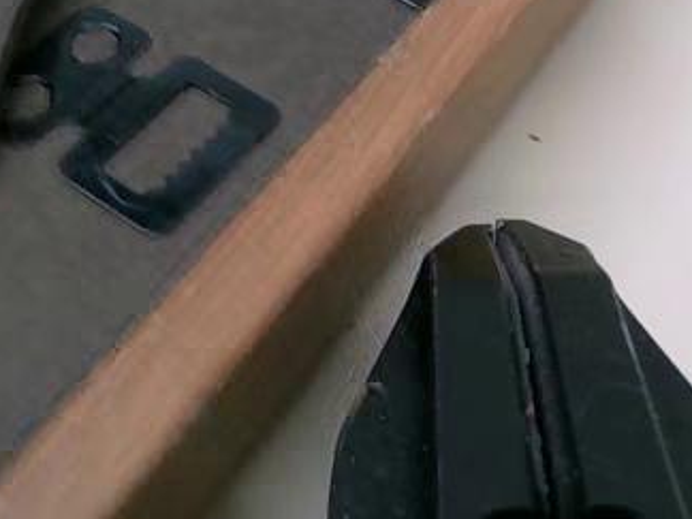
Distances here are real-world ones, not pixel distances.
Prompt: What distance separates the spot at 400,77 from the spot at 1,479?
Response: 5.9 centimetres

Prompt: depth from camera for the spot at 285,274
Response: 8.7 centimetres

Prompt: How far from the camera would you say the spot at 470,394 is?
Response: 6.5 centimetres

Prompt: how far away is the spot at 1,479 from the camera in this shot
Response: 7.7 centimetres

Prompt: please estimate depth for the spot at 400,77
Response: 9.9 centimetres

